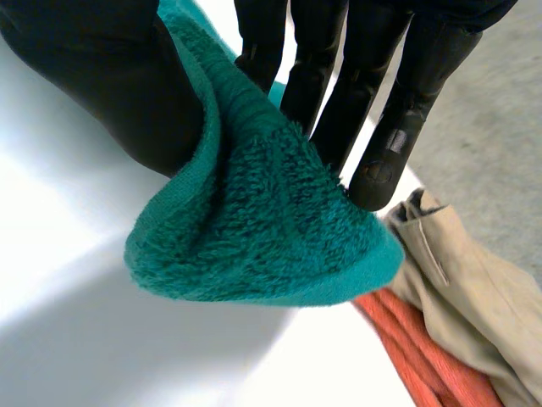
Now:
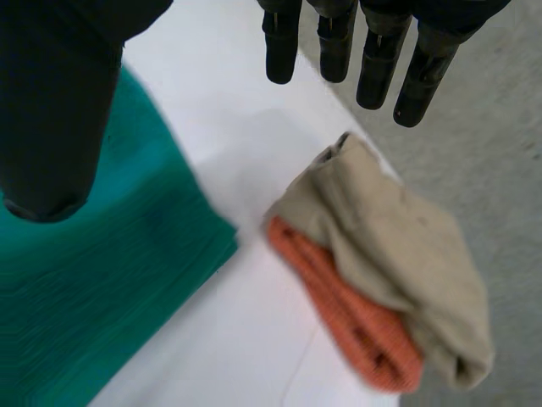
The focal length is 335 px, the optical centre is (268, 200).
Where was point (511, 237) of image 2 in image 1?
out of view
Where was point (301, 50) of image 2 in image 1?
hidden
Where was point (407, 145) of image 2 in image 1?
[463, 200]
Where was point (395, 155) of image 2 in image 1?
hidden
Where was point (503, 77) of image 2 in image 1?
out of view
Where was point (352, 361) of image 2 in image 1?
out of view
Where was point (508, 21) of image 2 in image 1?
out of view
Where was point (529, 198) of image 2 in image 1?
out of view
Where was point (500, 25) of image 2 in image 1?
out of view
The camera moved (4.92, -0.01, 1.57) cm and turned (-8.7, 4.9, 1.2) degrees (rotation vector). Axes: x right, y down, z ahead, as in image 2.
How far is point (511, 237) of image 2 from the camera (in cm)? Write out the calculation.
Match in image 1: out of view, so can't triangulate
Depth by eye ≈ 63.2 cm
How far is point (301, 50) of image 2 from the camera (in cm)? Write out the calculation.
Match in image 1: hidden, so can't triangulate
Depth by eye ≈ 65.7 cm
